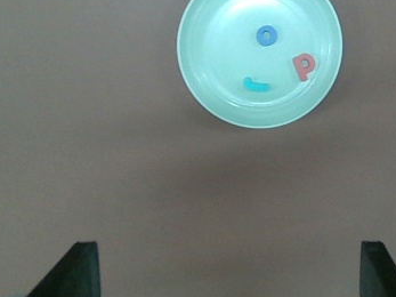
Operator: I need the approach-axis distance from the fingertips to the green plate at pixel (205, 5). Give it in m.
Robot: Roughly 0.384 m
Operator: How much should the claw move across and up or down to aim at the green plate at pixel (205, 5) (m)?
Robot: Left by 0.056 m, up by 0.124 m
